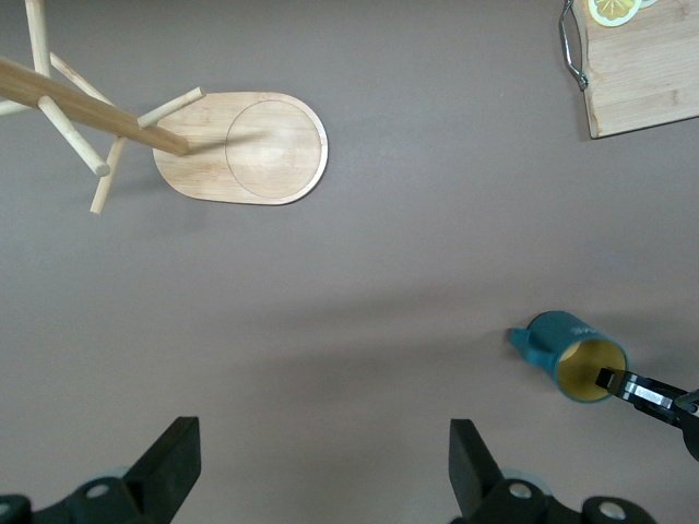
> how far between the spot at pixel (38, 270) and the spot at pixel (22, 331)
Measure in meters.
0.08 metres
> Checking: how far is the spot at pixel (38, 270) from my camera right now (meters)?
0.51 metres
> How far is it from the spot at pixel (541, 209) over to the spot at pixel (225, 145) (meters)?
0.37 metres
